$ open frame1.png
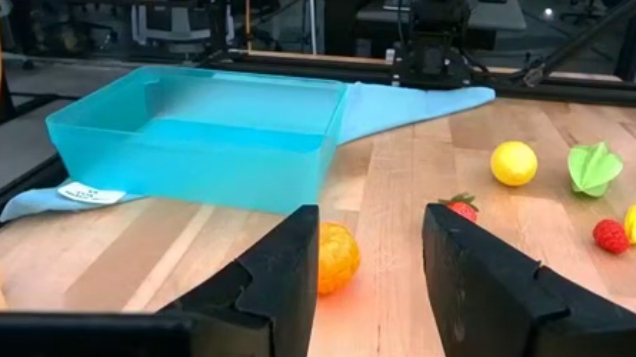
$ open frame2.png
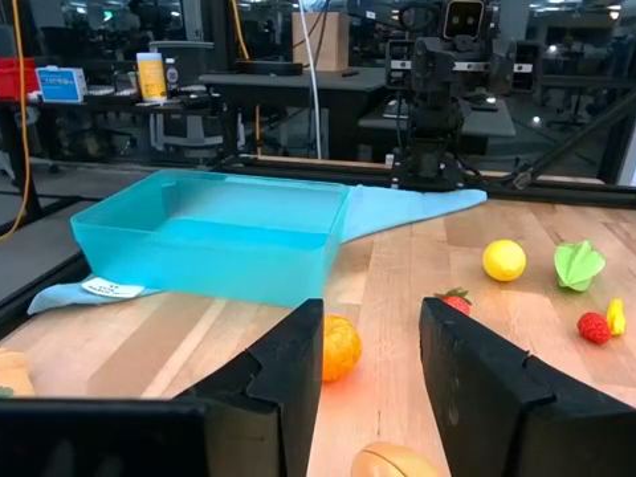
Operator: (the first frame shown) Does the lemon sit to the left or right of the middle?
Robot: right
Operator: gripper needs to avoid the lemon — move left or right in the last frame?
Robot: left
